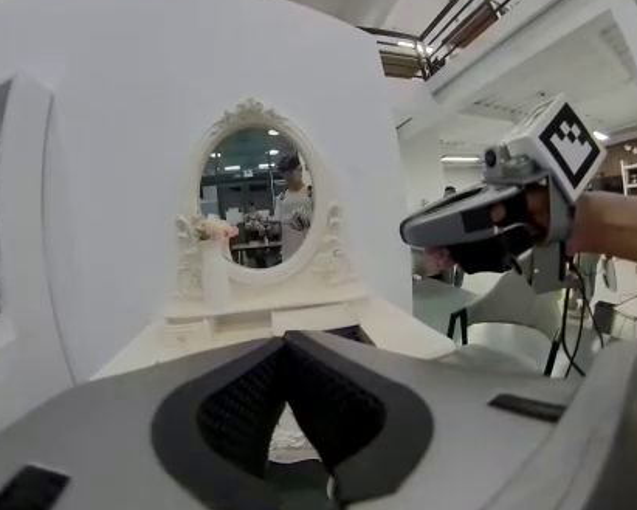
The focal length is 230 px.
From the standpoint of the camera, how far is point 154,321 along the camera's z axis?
2.627 ft

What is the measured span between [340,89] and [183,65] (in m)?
0.676

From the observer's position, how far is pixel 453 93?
7.162 ft

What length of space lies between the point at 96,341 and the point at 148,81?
1190 mm

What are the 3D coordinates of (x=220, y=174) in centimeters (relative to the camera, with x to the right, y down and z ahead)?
(-37.2, -30.8, 80.6)

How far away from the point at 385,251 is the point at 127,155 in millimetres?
1132

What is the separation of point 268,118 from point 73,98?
0.965 m

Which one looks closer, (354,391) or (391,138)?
(354,391)

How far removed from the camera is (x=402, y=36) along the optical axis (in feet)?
7.435

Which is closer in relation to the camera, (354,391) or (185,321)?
(354,391)

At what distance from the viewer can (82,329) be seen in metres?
0.729

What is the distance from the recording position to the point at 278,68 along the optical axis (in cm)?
76.1

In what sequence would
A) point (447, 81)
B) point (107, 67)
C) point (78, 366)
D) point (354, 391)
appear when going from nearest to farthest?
point (354, 391), point (107, 67), point (78, 366), point (447, 81)

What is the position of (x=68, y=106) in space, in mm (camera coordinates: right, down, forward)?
(-1118, -652, 551)

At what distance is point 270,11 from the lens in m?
0.707

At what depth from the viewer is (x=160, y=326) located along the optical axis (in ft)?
2.048

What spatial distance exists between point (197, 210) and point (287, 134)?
1.470ft

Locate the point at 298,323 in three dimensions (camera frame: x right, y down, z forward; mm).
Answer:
(-54, 196, 666)

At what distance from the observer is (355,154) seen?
2.920 feet

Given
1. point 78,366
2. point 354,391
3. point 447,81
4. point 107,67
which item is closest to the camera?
point 354,391

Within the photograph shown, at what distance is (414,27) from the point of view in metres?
2.227

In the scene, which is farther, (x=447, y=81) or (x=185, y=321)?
(x=447, y=81)

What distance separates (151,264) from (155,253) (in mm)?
50
